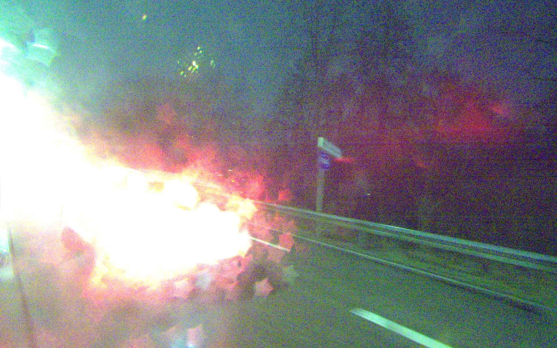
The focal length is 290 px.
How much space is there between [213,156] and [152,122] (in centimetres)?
1050

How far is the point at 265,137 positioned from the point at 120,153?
71.3 ft

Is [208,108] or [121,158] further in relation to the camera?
[121,158]

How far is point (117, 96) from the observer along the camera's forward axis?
3689cm

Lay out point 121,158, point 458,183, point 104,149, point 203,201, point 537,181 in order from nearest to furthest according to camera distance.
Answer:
point 203,201, point 537,181, point 458,183, point 121,158, point 104,149

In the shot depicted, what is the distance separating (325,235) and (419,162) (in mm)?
12172

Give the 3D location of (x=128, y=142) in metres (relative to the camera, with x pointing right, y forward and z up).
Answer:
(-22.71, 43.04, 5.70)

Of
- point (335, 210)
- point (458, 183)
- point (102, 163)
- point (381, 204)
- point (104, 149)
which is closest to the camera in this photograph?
point (335, 210)

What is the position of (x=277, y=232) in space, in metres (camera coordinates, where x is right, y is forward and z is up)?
(-0.07, 9.77, -1.65)

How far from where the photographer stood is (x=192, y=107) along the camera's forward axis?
19.4 meters

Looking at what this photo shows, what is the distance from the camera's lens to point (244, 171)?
4564 centimetres

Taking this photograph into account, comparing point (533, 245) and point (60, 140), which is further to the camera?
point (60, 140)

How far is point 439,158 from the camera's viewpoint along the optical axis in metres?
18.5

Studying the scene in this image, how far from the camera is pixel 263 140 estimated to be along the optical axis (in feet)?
88.0

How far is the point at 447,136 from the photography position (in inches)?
707

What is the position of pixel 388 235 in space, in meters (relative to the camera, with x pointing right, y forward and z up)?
(2.86, 7.52, -1.35)

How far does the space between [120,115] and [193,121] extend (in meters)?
22.7

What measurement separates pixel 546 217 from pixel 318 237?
6831mm

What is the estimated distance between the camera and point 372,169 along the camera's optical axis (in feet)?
63.0

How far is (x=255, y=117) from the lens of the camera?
22.8 m

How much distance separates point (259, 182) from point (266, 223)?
107ft

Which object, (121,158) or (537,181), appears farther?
(121,158)

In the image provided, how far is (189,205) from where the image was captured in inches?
146
